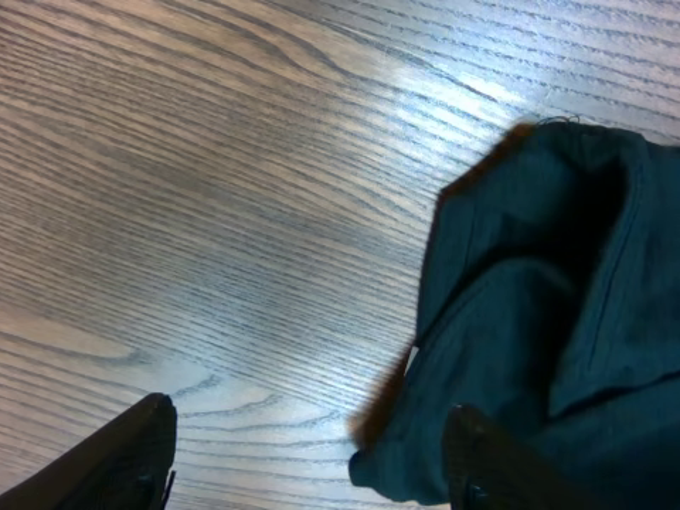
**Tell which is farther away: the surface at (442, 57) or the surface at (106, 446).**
The farther one is the surface at (442, 57).

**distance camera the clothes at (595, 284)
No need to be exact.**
The clothes at (595, 284) sits about 7 in away.

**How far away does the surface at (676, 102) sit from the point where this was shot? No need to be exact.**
Around 7 in.

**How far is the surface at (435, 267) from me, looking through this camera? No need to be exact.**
8 in from the camera.

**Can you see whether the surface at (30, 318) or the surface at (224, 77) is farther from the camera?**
Looks like the surface at (30, 318).

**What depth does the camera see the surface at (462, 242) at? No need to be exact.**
It's roughly 8 in from the lens.

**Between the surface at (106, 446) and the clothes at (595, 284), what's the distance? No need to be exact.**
About 7 in apart.

